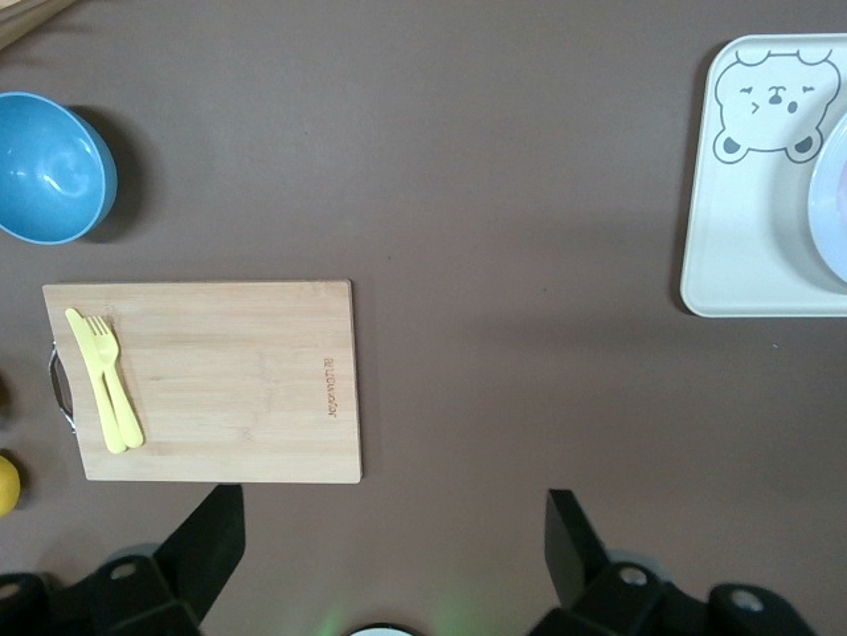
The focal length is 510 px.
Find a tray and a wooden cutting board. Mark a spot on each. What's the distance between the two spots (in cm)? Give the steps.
Tray: pixel (743, 224), depth ~ 51.8 cm
Wooden cutting board: pixel (224, 378), depth ~ 56.6 cm
Gap across the image ~ 57.0 cm
Depth gap = 56.6 - 51.8 = 4.8 cm
Straight-line distance = sqrt(gap across the image**2 + depth gap**2) = sqrt(57.0**2 + 4.8**2) = 57.2 cm
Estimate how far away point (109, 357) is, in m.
0.556
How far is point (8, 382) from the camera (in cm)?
58.8
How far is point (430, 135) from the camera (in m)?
0.505
